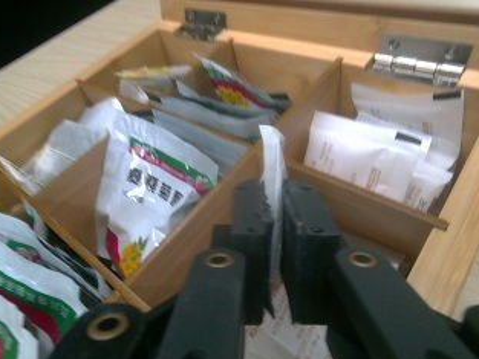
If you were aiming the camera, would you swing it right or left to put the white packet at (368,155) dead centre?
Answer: Right
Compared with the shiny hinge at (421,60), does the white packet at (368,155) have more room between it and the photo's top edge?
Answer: Yes
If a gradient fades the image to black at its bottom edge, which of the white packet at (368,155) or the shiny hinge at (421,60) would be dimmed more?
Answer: The white packet
